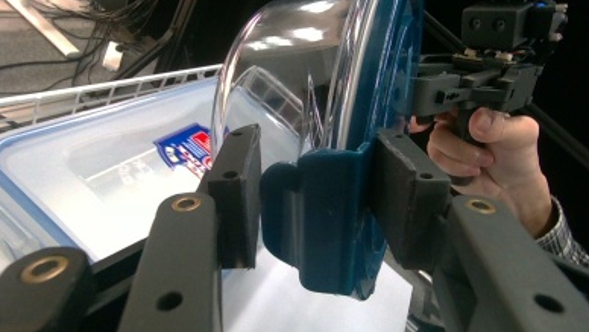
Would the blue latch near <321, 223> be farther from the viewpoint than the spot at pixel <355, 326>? no
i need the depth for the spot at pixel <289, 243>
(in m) roughly 0.123 m
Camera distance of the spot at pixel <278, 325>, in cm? roughly 46.9 cm
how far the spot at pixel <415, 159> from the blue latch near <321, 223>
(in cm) roughly 3.5 cm
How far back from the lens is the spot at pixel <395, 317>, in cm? roughly 60.5 cm
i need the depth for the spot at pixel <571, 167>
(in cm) roughly 111.6 cm
